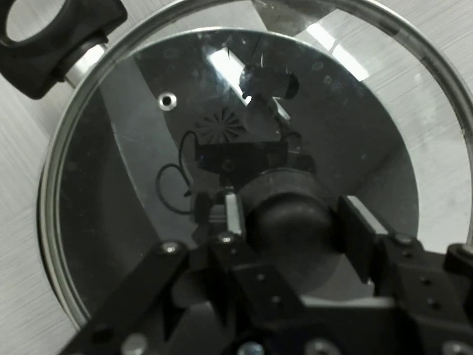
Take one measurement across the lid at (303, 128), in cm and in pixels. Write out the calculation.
Actual size ≈ 25.2 cm
Opposite edges: (42, 179), (470, 96)
Size in the image = √((470 − 42)² + (179 − 96)²) = 436 px
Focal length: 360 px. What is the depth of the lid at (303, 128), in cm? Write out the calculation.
Distance from the camera = focal length × actual size / size in the image = 360 × 25.2 / 436 = 20.8 cm
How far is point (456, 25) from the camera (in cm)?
31.8
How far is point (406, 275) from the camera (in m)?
0.10
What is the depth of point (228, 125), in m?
0.21
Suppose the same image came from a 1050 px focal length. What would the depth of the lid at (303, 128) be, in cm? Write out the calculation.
Distance from the camera = focal length × actual size / size in the image = 1050 × 25.2 / 436 = 60.7 cm
